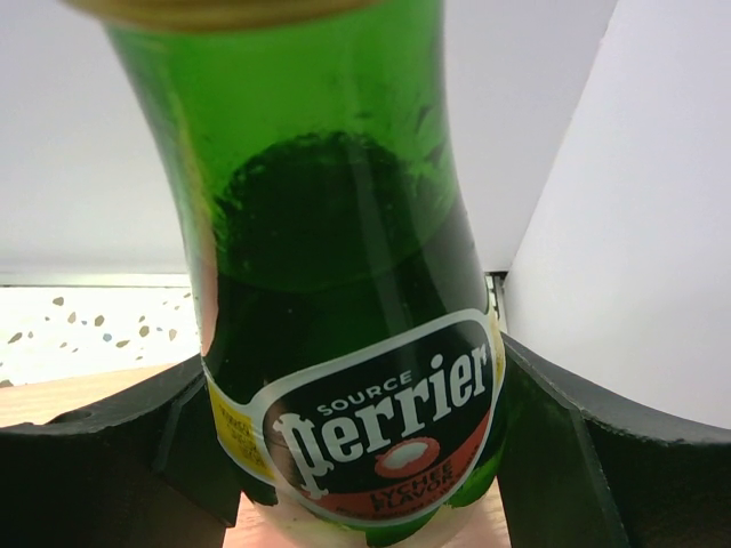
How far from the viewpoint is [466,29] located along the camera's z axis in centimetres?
37.7

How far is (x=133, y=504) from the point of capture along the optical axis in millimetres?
71

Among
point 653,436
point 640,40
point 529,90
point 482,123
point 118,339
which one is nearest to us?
point 653,436

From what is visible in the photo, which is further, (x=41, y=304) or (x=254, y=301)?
(x=41, y=304)

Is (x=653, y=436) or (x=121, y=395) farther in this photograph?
(x=121, y=395)

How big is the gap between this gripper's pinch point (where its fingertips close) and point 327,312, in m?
0.08

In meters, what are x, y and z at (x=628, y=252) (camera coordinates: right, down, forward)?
(0.199, -0.022, 0.349)

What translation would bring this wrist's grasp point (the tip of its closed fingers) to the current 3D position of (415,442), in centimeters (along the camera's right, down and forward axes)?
(0.9, 1.3, -6.5)

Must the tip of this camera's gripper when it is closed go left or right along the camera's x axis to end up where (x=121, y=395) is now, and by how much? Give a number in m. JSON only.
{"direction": "left", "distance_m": 0.050}

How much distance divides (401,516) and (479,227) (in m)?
0.53

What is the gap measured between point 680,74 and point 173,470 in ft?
1.16

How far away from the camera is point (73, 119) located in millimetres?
458

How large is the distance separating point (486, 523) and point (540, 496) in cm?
7.9

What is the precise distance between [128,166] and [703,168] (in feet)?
1.77

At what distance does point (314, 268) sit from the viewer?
73mm

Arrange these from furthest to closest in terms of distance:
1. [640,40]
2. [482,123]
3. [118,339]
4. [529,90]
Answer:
1. [118,339]
2. [482,123]
3. [529,90]
4. [640,40]

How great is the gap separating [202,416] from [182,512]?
19 millimetres

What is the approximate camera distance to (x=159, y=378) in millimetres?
98

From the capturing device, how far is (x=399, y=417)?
82 mm

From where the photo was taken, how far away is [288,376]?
0.08 metres

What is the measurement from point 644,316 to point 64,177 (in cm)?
61.6

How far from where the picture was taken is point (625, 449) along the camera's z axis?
60 mm

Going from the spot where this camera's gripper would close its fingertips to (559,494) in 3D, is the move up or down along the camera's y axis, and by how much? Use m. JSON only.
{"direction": "down", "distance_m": 0.022}

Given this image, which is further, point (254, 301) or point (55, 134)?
point (55, 134)

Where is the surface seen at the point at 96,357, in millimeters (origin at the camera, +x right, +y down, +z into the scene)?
(-370, 102, 591)

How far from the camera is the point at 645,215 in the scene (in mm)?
325

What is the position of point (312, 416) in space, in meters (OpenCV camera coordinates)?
(-0.011, 0.024, 0.079)
